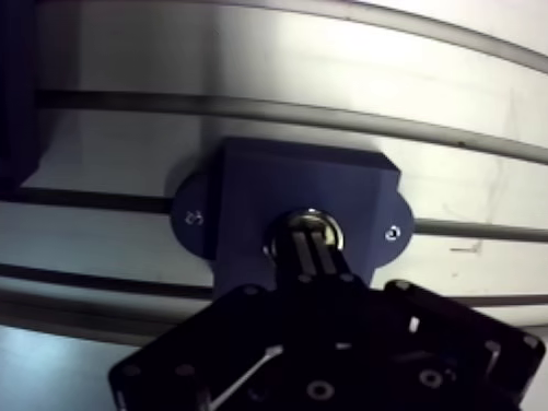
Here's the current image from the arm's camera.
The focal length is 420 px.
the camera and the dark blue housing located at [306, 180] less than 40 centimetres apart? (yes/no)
Yes.
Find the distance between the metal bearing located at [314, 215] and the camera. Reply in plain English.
The metal bearing located at [314, 215] lies at roughly 17.6 centimetres from the camera.
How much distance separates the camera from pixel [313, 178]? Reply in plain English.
From the lens, pixel [313, 178] is about 17.1 centimetres away.
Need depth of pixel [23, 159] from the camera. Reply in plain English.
In this image, the depth of pixel [23, 159] is roughly 15.7 centimetres.
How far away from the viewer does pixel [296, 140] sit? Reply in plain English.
Pixel [296, 140] has a depth from the camera of 18.8 centimetres.
